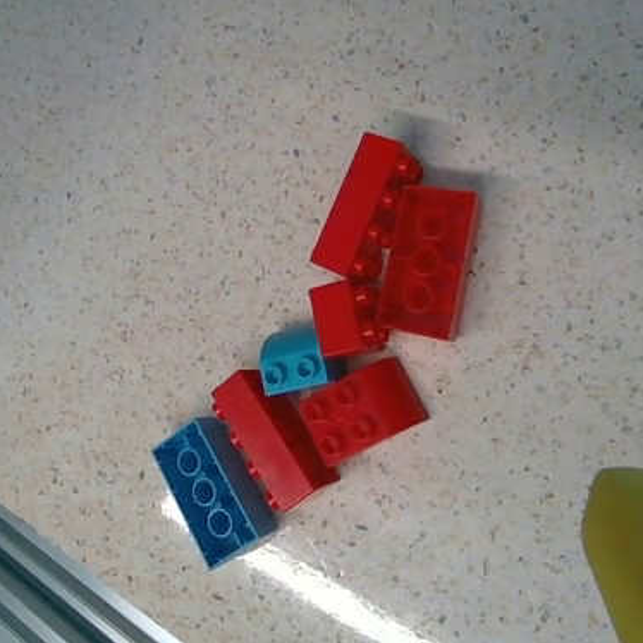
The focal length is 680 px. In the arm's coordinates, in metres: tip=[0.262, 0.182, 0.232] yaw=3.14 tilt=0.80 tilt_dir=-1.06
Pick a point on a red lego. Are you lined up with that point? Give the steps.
Red lego: at (384, 167)
Spot straight below the gripper: (494, 432)
Gap right in the image ≈ -0.032 m
Gap up in the image ≈ 0.114 m
Image right, in the arm's axes = (cos(yaw), sin(yaw)) = (cos(3.14), sin(3.14)) = (-1.000, 0.002)
Image up, in the arm's axes = (-sin(yaw), cos(yaw)) = (-0.002, -1.000)
Move = gap right * image right + gap up * image up = -0.032 * (-1.000, 0.002) + 0.114 * (-0.002, -1.000) = (0.032, -0.114) m
Target = tip + move = (0.262, 0.182) + (0.032, -0.114) = (0.294, 0.068) m
Length of the move = sqrt(0.032^2 + (-0.114)^2) = 0.118 m
Lined up (within 0.02 m)? 0.118 >= 0.02, so no
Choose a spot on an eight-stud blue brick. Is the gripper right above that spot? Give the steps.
Eight-stud blue brick: at (219, 499)
Spot straight below the gripper: (494, 432)
Gap right in the image ≈ -0.125 m
Gap up in the image ≈ -0.031 m
Image right, in the arm's axes = (cos(yaw), sin(yaw)) = (cos(3.14), sin(3.14)) = (-1.000, 0.002)
Image up, in the arm's axes = (-sin(yaw), cos(yaw)) = (-0.002, -1.000)
Move = gap right * image right + gap up * image up = -0.125 * (-1.000, 0.002) + (-0.031) * (-0.002, -1.000) = (0.125, 0.031) m
Target = tip + move = (0.262, 0.182) + (0.125, 0.031) = (0.387, 0.213) m
Length of the move = sqrt(0.125^2 + 0.031^2) = 0.129 m
Lined up (within 0.02 m)? 0.129 >= 0.02, so no
